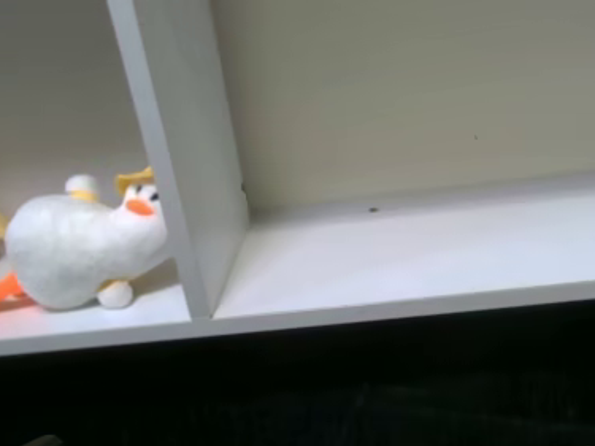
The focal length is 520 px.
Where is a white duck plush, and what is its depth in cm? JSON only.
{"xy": [84, 246], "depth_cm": 32.8}
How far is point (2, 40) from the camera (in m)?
0.39
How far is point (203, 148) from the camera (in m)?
0.34
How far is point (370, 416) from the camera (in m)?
0.35
